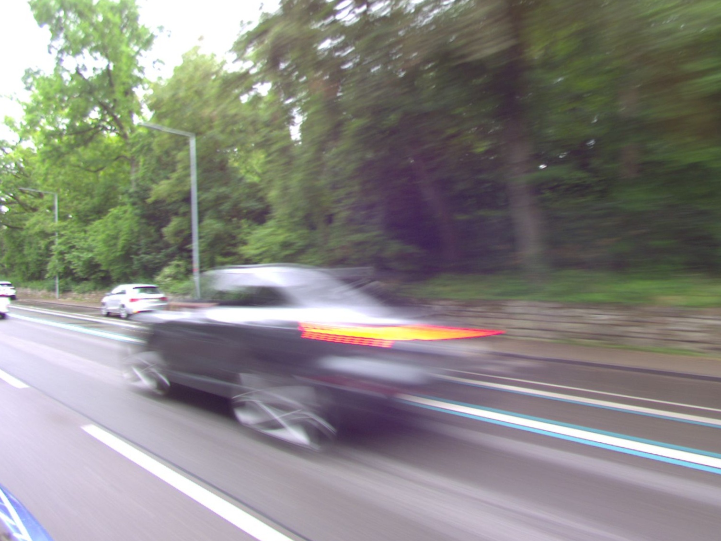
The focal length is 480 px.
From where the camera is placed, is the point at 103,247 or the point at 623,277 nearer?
the point at 623,277

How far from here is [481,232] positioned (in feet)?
60.8

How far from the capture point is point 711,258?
11264mm

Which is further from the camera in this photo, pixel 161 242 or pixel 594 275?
pixel 161 242

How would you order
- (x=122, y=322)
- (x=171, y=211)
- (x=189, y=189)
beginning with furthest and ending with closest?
(x=171, y=211) → (x=189, y=189) → (x=122, y=322)

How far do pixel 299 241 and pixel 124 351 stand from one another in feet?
31.3

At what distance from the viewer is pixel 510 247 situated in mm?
16275

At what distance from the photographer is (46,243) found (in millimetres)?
38866

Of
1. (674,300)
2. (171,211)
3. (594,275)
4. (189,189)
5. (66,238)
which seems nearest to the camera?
(674,300)

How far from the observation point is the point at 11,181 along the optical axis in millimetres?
42696

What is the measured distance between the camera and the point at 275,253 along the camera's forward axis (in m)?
20.2

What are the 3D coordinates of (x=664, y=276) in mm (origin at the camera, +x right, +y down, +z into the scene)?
(7245, 130, 10984)

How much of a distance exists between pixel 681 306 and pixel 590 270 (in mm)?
3133

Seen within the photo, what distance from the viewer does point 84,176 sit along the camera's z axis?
40219mm

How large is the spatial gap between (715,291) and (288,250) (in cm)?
1426

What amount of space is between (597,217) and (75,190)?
42.5 meters

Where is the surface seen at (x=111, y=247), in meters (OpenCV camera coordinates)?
(-15.52, -1.41, 30.89)

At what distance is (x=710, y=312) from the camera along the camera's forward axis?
9095 millimetres

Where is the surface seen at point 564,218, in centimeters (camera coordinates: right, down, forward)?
(735, -181, 1677)

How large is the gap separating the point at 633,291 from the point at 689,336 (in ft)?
4.72

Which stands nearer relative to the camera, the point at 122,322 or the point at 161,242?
the point at 122,322

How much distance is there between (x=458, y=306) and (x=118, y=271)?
30738mm

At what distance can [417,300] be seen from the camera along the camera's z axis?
11.5 feet
